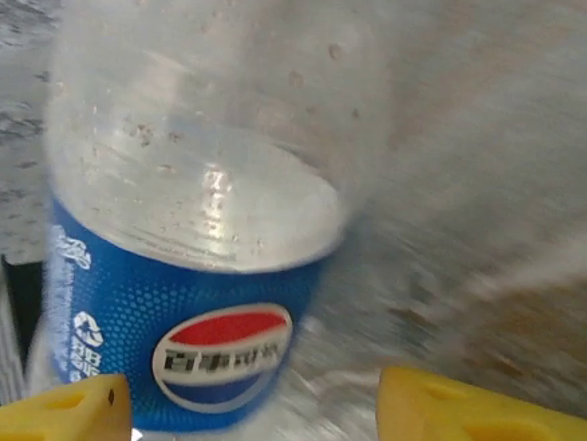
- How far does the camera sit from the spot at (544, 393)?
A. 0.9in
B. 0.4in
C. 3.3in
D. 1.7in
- C.
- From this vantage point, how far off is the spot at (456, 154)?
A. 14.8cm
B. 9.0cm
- B.
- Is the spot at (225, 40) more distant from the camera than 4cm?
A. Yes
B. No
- A.
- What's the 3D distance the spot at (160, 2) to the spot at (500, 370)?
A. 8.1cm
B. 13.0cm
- A.
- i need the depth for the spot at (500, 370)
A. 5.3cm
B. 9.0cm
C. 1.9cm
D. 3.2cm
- B.
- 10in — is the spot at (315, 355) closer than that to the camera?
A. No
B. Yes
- B.
